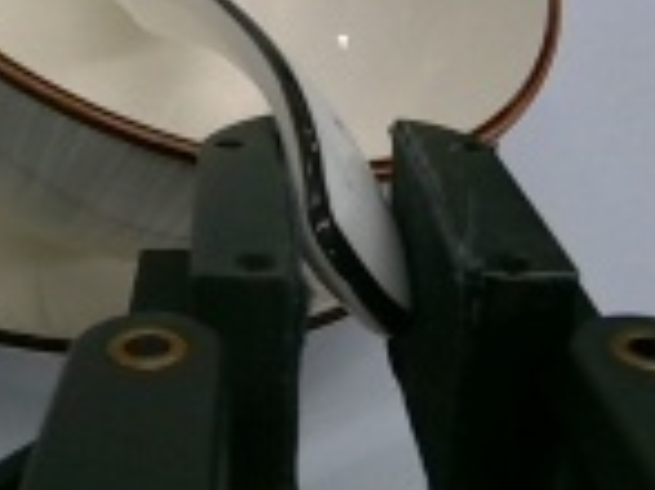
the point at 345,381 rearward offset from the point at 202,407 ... 0.124 meters
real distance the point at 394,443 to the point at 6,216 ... 0.092 meters
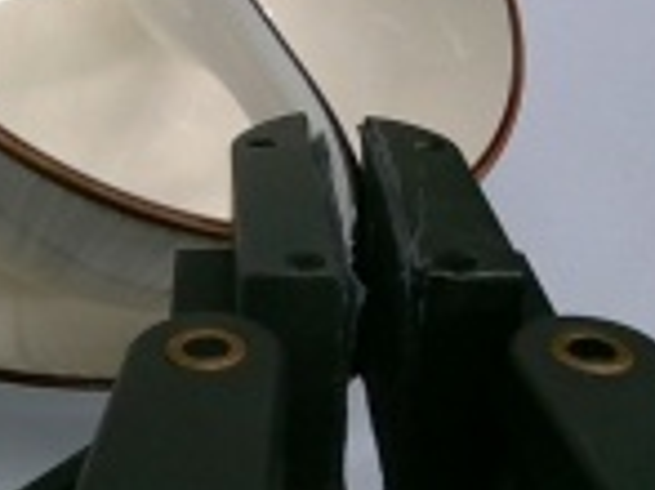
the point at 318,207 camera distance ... 0.092 meters
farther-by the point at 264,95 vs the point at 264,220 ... 0.056 meters
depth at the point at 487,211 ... 0.092 meters
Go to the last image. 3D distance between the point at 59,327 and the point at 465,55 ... 0.080 meters
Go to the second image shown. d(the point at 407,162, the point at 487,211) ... 0.013 meters
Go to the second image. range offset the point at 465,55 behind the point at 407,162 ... 0.062 meters
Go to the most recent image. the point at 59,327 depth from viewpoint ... 0.149 meters
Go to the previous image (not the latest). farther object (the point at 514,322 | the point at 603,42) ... the point at 603,42
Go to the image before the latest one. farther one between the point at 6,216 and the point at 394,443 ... the point at 394,443
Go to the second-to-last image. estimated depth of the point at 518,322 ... 0.079 meters
